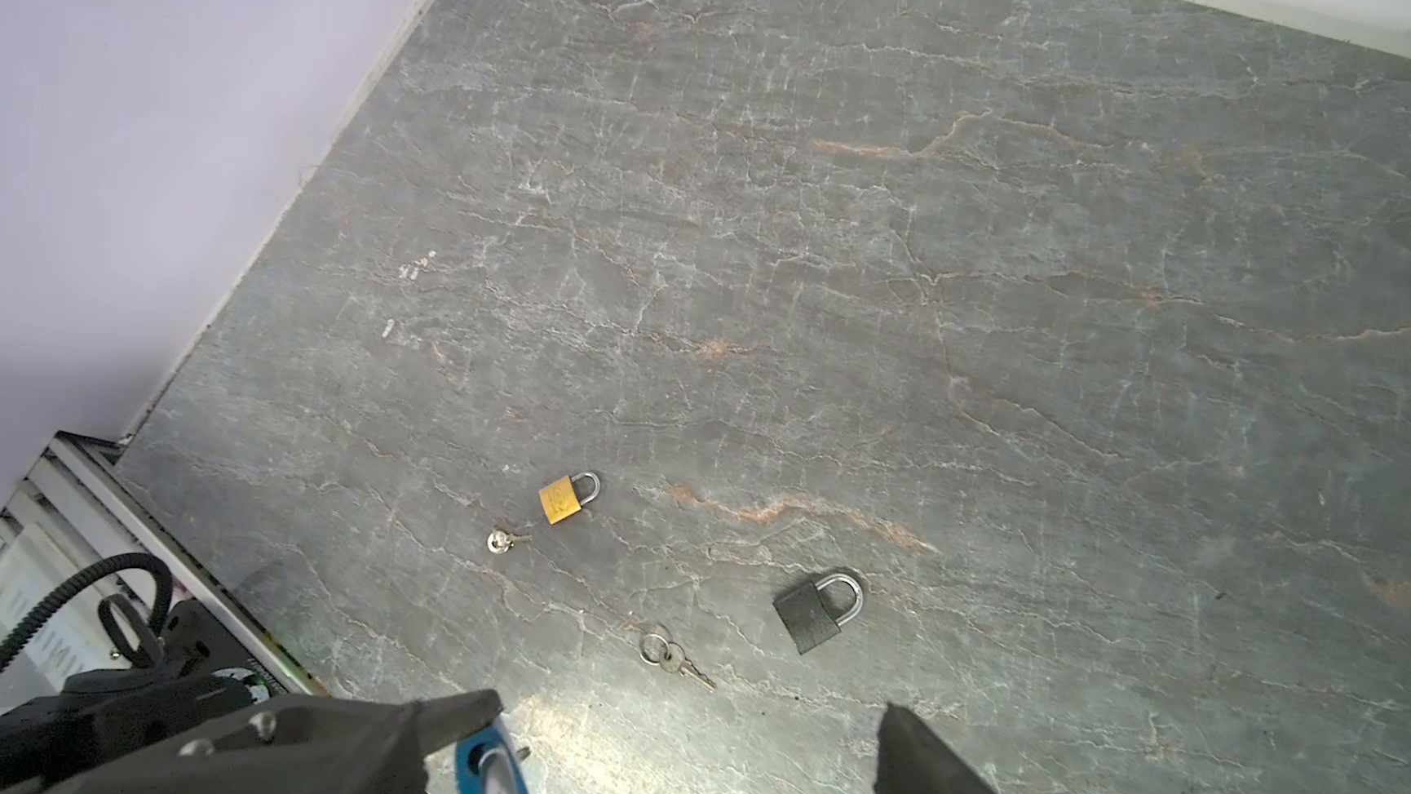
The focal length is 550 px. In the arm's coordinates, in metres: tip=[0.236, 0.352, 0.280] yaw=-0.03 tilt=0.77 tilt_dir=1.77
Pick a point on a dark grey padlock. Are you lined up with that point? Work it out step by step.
Dark grey padlock: at (799, 605)
Going straight down, the gripper lands at: (732, 633)
Error right in the picture: about 0.042 m
Error up in the picture: about 0.016 m
Picture right, in the arm's axes = (cos(yaw), sin(yaw)) = (cos(-0.03), sin(-0.03)) = (1.000, -0.030)
Picture up, in the arm's axes = (-sin(yaw), cos(yaw)) = (0.030, 1.000)
Move = error right * picture right + error up * picture up = 0.042 * (1.000, -0.030) + 0.016 * (0.030, 1.000) = (0.042, 0.015) m
Target = tip + move = (0.236, 0.352) + (0.042, 0.015) = (0.278, 0.367) m
Distance to move = sqrt(0.042^2 + 0.015^2) = 0.045 m
Lined up (within 0.02 m)? 0.045 >= 0.02, so no
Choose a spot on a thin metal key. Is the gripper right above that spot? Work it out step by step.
Thin metal key: at (674, 663)
Going straight down, the gripper lands at: (732, 633)
Error right in the picture: about -0.038 m
Error up in the picture: about -0.017 m
Picture right, in the arm's axes = (cos(yaw), sin(yaw)) = (cos(-0.03), sin(-0.03)) = (1.000, -0.030)
Picture up, in the arm's axes = (-sin(yaw), cos(yaw)) = (0.030, 1.000)
Move = error right * picture right + error up * picture up = -0.038 * (1.000, -0.030) + (-0.017) * (0.030, 1.000) = (-0.039, -0.016) m
Target = tip + move = (0.236, 0.352) + (-0.039, -0.016) = (0.197, 0.336) m
Distance to move = sqrt((-0.039)^2 + (-0.016)^2) = 0.042 m
Lined up (within 0.02 m)? 0.042 >= 0.02, so no
